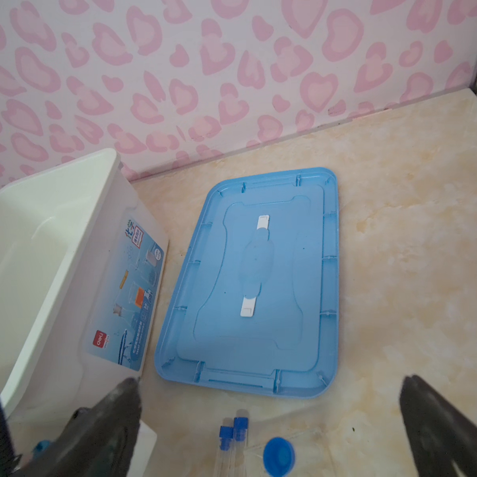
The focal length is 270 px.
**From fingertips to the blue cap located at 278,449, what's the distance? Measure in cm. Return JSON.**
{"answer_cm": 7.3}

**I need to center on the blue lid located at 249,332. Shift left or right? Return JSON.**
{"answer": "left"}

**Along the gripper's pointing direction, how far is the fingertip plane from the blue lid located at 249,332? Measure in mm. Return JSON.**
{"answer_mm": 201}

